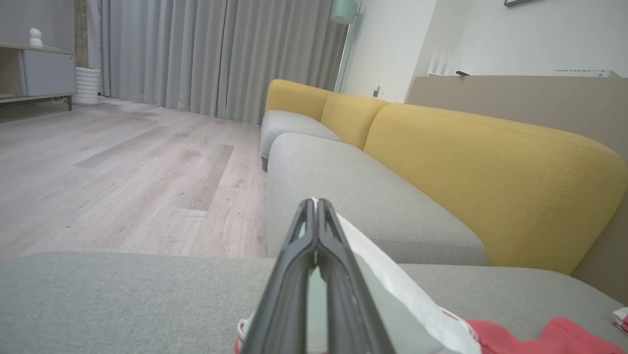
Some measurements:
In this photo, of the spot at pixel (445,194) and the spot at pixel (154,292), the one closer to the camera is the spot at pixel (154,292).
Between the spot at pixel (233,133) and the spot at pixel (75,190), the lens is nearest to the spot at pixel (75,190).
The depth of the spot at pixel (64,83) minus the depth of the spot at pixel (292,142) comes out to 64.5 centimeters.
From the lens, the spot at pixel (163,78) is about 290.9 centimeters away.
